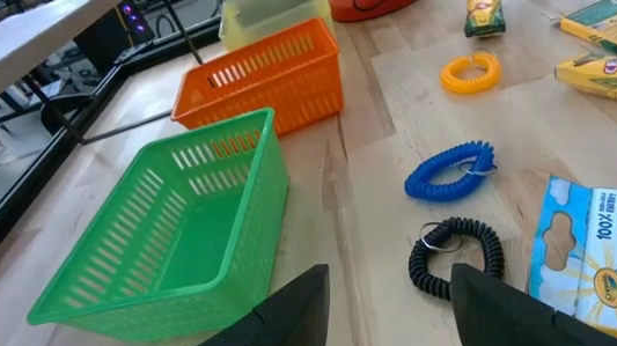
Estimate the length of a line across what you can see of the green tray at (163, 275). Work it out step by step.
Physical size ≈ 15.6 cm
Edges: (124, 338), (272, 121)
Size in the image = √((272 − 124)² + (338 − 121)²) = 263 px
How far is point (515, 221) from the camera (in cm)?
20.9
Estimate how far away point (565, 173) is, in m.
0.22
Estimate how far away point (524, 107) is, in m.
0.28
